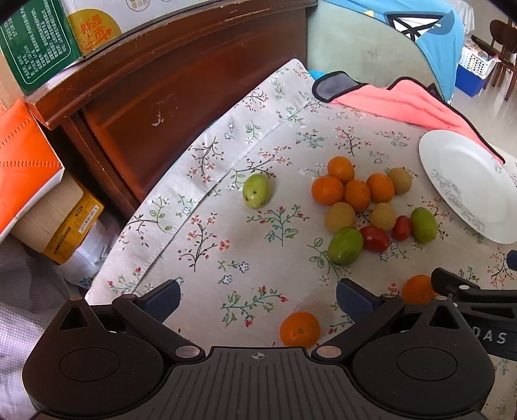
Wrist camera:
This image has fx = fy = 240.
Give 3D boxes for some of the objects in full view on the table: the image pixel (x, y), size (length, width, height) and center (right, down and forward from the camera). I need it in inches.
green jujube fruit: [345, 246], [1.2, 1.0, 0.9], [2.9, 1.3, 7.7] in
green jujube fruit: [424, 225], [1.3, 1.0, 0.9], [6.3, 0.6, 7.8] in
red cherry tomato: [375, 240], [1.1, 0.7, 0.7], [4.1, 1.1, 7.9] in
red cherry tomato: [402, 229], [0.8, 0.8, 0.6], [5.4, 0.7, 8.0] in
brown longan fruit: [383, 216], [1.0, 0.9, 0.9], [4.6, 0.4, 8.2] in
orange tangerine: [357, 193], [1.0, 1.0, 1.1], [3.8, -0.4, 8.7] in
orange tangerine: [327, 190], [1.2, 1.0, 1.0], [2.6, -0.6, 9.0] in
brown longan fruit: [401, 179], [1.0, 0.9, 0.9], [6.1, -1.3, 9.2] in
green jujube fruit: [256, 189], [1.2, 1.0, 0.9], [-0.1, -0.6, 9.4] in
orange tangerine: [340, 167], [1.1, 0.9, 1.1], [3.4, -1.5, 9.5] in

